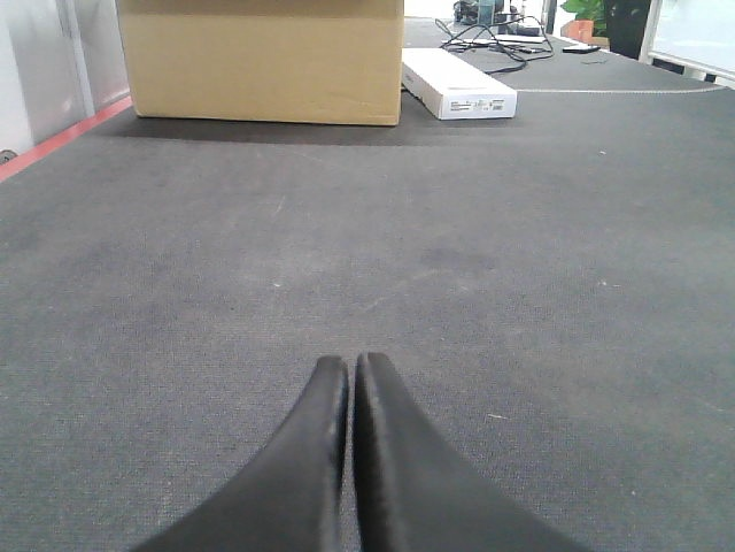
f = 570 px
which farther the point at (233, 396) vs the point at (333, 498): the point at (233, 396)
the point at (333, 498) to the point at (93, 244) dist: 540 mm
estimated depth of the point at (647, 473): 307 mm
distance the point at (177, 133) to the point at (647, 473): 810 mm
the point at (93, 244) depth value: 550 mm
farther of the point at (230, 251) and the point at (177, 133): the point at (177, 133)
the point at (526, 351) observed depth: 402 mm
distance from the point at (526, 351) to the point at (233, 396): 203 mm
